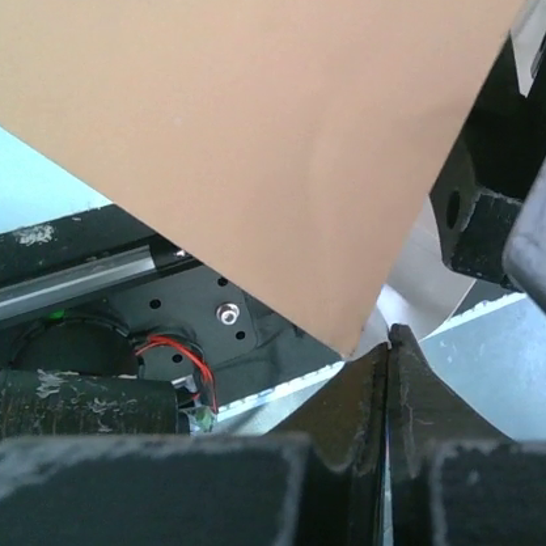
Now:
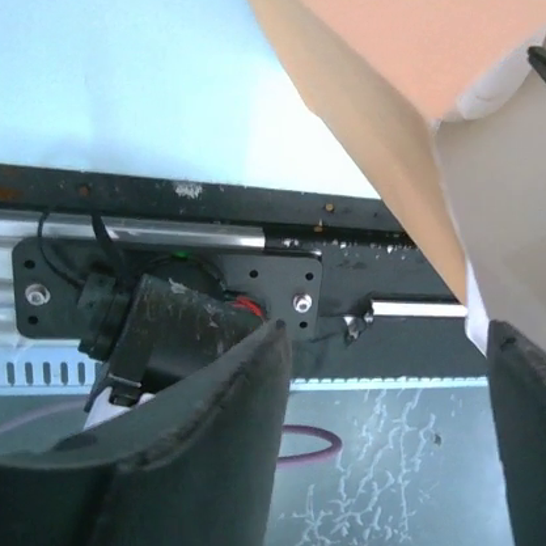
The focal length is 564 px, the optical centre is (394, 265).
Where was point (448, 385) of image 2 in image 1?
[433, 334]
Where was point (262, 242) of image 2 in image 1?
[152, 264]
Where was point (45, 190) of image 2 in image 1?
out of view
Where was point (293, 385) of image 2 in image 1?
[261, 399]
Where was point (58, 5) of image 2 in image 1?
out of view
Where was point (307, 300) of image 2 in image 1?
[231, 308]
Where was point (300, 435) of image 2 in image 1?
hidden
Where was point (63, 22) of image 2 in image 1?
out of view
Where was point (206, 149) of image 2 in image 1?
[27, 182]
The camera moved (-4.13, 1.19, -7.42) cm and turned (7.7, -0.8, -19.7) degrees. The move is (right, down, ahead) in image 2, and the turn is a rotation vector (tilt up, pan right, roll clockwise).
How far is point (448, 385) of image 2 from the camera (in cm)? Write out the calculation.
Same point in image 1: (433, 334)
Lens distortion: small
Corrected for the turn = (433, 334) rotated by (-7.7, 0.8, 19.7) degrees = (403, 422)
Parallax in x = 403 - 448 = -45 px
Pixels from centre = 403 - 394 = 9 px
Depth = (focal length * move right - pixels from centre * move ahead) / parallax = (564 * (-4.13) - 9 * (-7.42)) / (-45) = (-2329.32 - (-66.78)) / (-45) = -2262.54 / (-45) = 50.3 cm
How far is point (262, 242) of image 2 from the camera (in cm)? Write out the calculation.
Same point in image 1: (152, 264)
Lens distortion: small
Corrected for the turn = (152, 264) rotated by (-7.7, 0.8, 19.7) degrees = (163, 258)
Parallax in x = 163 - 262 = -99 px
Pixels from centre = 163 - 394 = -231 px
Depth = (focal length * move right - pixels from centre * move ahead) / parallax = (564 * (-4.13) - (-231) * (-7.42)) / (-99) = (-2329.32 - 1714.02) / (-99) = -4043.34 / (-99) = 40.8 cm
